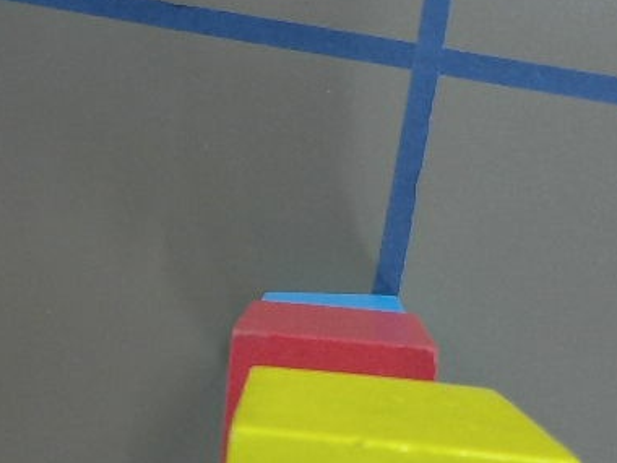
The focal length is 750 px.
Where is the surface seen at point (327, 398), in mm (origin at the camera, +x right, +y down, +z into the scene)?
(4, 33, 149)

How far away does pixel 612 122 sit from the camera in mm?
276

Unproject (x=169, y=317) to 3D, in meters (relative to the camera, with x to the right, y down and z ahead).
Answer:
(-0.052, 0.032, 0.285)

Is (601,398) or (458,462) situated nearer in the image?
(458,462)

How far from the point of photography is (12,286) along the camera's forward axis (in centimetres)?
28.5

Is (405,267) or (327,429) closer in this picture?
(327,429)

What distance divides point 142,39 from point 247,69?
0.135 ft

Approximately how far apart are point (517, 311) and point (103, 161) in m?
0.16

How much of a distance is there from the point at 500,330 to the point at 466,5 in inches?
4.75

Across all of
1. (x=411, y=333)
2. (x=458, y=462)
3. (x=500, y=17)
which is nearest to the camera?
(x=458, y=462)

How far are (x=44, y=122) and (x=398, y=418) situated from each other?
196 millimetres

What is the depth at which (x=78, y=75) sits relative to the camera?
0.28 meters

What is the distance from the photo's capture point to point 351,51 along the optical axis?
276 mm

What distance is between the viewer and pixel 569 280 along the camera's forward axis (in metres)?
0.28

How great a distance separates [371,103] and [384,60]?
0.02 m

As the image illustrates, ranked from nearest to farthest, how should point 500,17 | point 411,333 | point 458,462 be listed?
1. point 458,462
2. point 411,333
3. point 500,17

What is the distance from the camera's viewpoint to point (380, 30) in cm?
27.5

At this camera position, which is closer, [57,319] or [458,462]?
[458,462]

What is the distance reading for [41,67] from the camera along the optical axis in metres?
0.28

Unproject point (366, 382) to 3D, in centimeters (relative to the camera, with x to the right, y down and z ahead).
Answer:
(1.2, 3.2, 16.1)

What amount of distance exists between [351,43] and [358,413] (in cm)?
16.9

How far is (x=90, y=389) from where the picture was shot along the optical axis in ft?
0.94

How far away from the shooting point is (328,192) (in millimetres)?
280
